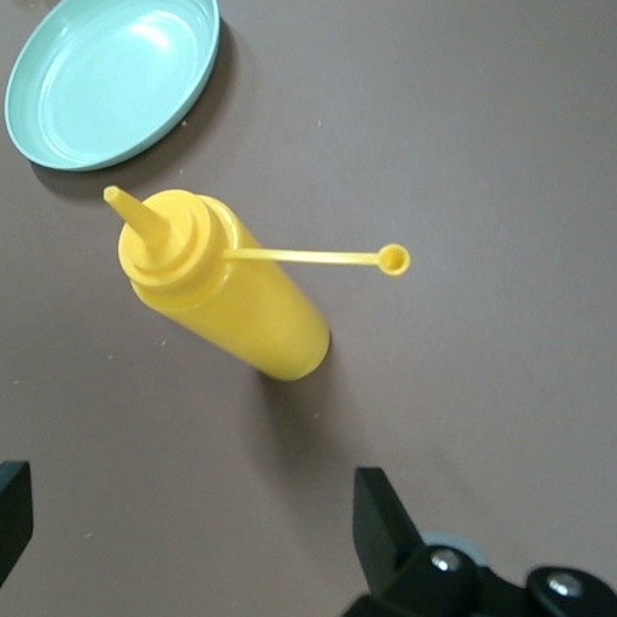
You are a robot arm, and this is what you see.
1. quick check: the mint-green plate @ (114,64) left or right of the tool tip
I'd say left.
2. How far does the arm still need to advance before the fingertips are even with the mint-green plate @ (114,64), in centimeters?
32.2 centimeters along the approach axis.
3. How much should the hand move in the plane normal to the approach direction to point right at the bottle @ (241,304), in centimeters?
It's 1.4 centimeters right and 4.4 centimeters up in the gripper's frame.
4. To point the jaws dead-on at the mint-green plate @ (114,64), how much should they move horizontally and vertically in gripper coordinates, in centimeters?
You'd move 8.6 centimeters left and 20.2 centimeters up.
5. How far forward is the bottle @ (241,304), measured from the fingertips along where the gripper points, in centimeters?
5.4 centimeters.
